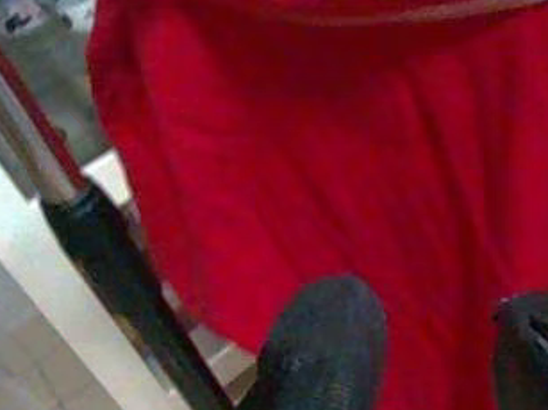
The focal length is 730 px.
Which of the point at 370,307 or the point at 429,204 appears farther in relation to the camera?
the point at 429,204

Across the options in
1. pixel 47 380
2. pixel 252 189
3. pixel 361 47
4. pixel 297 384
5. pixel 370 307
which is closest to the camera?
pixel 297 384

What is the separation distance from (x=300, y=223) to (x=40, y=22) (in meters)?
0.623

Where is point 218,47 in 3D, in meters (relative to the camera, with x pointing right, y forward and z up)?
(-0.024, 0.354, 0.074)

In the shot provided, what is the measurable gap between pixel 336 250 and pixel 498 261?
9.2 centimetres

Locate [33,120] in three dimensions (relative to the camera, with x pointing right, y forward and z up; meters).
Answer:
(-0.099, 0.323, 0.035)

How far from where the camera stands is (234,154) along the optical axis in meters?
0.382

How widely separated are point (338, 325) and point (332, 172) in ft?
0.897

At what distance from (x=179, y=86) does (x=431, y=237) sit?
0.485ft

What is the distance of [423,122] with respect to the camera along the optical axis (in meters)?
0.302

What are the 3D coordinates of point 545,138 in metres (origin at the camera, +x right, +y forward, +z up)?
(0.105, 0.273, 0.026)

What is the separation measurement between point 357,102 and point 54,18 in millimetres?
662

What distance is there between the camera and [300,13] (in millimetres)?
294

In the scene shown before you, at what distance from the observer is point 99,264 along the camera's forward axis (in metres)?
0.364

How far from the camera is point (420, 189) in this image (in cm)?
32.2

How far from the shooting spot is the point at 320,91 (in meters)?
0.329

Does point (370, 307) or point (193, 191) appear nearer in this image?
point (370, 307)

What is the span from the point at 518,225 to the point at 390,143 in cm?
6.7

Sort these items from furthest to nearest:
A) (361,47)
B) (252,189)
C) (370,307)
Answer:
(252,189), (361,47), (370,307)

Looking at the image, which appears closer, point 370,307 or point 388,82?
point 370,307

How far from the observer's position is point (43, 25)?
0.895 m

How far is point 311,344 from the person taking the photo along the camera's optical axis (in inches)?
3.01

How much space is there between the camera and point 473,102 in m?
0.283
